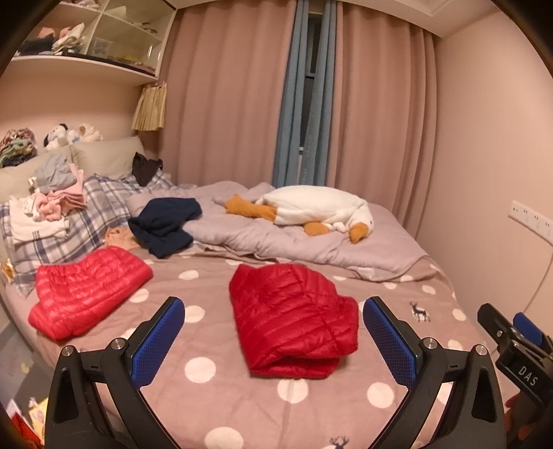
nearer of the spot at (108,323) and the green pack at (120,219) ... green pack not visible
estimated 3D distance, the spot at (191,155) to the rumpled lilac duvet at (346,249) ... 1.379 m
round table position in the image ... not in this picture
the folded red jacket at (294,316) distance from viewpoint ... 0.403 m
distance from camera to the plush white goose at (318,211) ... 0.945 m
